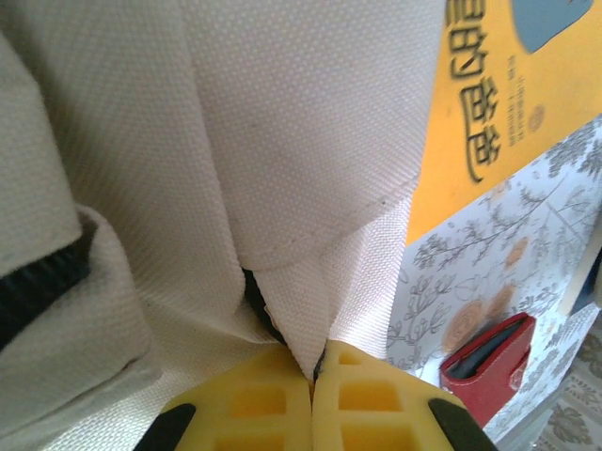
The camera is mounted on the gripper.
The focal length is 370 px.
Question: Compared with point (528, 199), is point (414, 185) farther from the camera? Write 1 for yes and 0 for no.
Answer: 0

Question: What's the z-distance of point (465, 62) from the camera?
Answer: Around 10.0 cm.

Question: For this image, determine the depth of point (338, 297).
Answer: Around 8.7 cm.

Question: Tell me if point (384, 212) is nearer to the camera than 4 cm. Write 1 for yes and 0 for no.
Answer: 0

